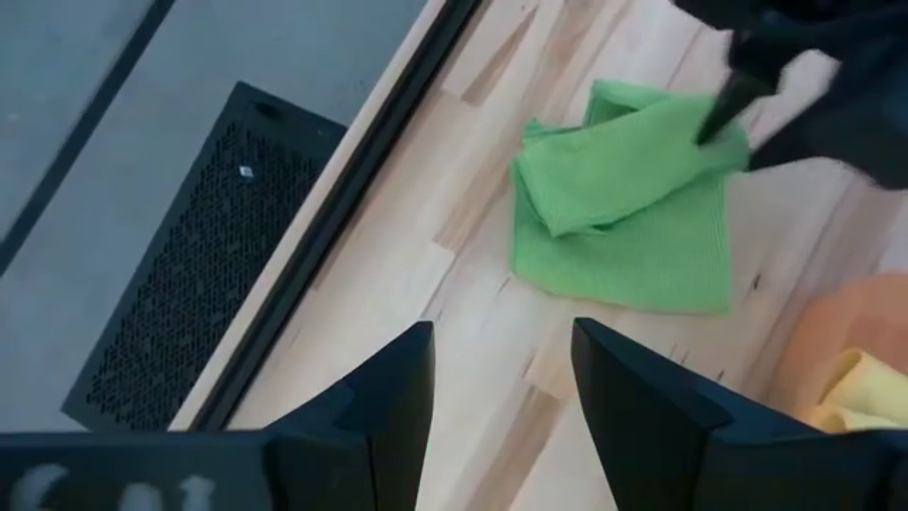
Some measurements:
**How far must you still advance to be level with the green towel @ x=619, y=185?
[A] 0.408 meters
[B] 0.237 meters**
[B]

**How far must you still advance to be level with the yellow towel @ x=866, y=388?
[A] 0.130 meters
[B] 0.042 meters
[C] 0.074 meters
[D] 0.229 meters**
[A]

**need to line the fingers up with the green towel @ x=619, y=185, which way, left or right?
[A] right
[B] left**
[A]

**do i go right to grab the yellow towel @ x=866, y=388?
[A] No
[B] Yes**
[B]

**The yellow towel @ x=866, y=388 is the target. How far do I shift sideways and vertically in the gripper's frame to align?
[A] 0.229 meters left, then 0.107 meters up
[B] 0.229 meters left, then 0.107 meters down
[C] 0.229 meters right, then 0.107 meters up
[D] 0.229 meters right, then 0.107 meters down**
[D]

